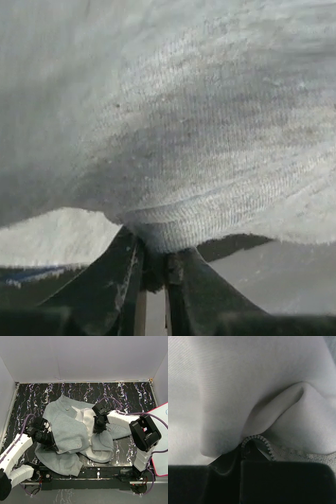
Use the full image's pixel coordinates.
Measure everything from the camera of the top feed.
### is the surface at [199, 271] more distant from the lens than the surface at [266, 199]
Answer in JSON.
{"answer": false}

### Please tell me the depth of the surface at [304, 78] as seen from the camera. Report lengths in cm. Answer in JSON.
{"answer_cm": 14}

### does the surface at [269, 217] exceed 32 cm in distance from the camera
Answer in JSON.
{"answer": false}

